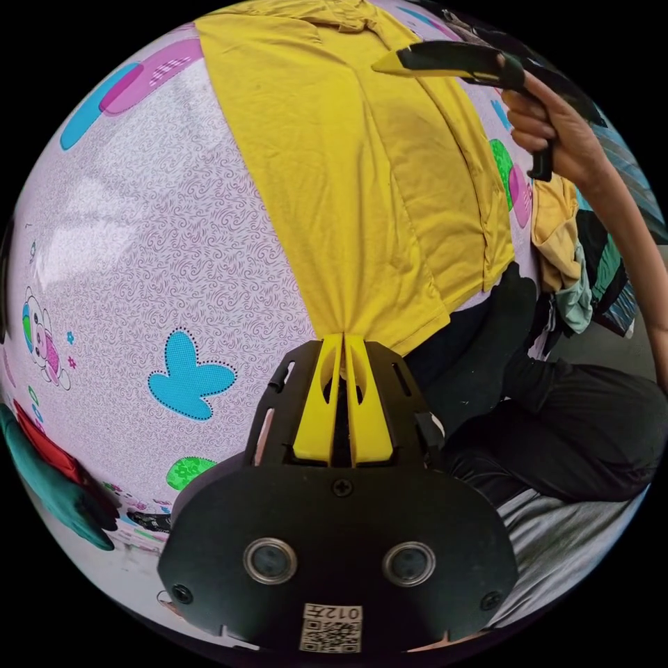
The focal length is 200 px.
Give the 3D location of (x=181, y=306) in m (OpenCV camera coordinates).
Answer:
(-0.139, -0.029, 0.142)

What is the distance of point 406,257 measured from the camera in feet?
0.610

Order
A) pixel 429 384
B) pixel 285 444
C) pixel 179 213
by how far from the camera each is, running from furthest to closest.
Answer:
pixel 429 384 > pixel 179 213 > pixel 285 444

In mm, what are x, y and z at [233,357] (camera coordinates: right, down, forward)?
(-101, 18, 178)

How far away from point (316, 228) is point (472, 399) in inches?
12.28

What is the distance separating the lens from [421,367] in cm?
24.5

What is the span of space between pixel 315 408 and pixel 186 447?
0.847ft

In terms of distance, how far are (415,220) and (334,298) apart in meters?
0.126

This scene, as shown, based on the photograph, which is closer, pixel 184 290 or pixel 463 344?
pixel 184 290

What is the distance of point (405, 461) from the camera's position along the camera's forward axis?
57 millimetres

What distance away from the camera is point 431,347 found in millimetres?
245

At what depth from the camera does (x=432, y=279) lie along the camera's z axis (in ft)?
0.696

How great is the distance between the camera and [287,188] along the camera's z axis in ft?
0.433

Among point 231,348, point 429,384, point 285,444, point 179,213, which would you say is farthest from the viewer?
point 429,384

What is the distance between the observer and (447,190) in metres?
0.176

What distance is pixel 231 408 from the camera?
0.651ft

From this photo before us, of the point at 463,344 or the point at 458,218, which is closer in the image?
the point at 458,218

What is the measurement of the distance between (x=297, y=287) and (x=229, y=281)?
0.062 metres

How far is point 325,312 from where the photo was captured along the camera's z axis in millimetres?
186

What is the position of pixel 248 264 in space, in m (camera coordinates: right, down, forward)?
(-0.075, -0.065, 0.151)

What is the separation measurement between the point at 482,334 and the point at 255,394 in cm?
33.7

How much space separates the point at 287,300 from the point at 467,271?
0.822ft
